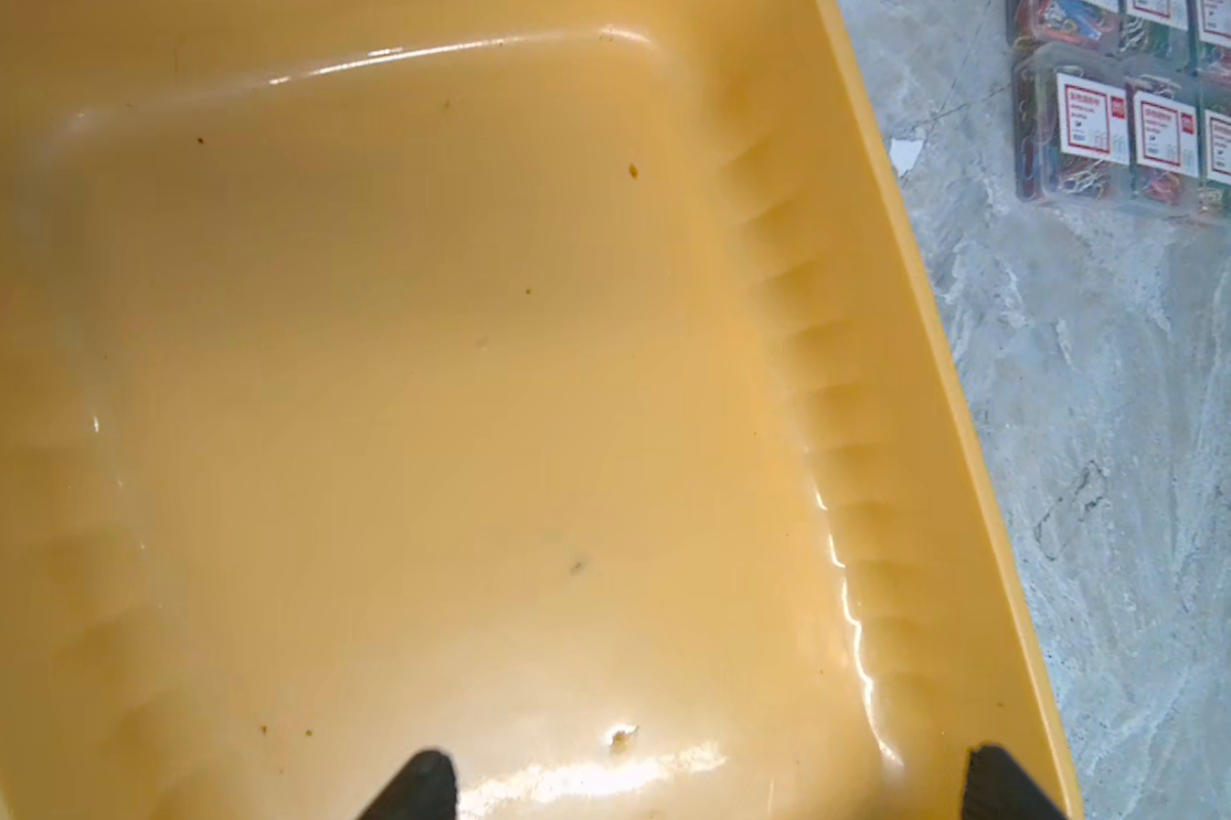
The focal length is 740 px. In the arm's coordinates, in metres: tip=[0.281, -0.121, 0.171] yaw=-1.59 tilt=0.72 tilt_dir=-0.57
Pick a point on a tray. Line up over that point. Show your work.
Tray: at (319, 214)
Going straight down, the gripper lands at: (498, 584)
Error right in the picture ≈ -0.058 m
Error up in the picture ≈ 0.108 m
Picture right, in the arm's axes = (cos(yaw), sin(yaw)) = (cos(-1.59), sin(-1.59)) = (-0.019, -1.000)
Picture up, in the arm's axes = (-sin(yaw), cos(yaw)) = (1.000, -0.019)
Move = error right × picture right + error up × picture up = -0.058 × (-0.019, -1.000) + 0.108 × (1.000, -0.019) = (0.109, 0.056) m
New position = tip + move = (0.281, -0.121) + (0.109, 0.056) = (0.390, -0.065) m
Length of the move = √(0.109² + 0.056²) = 0.123 m
Lined up before moving (within 0.02 m)? 0.123 ≥ 0.02, so no
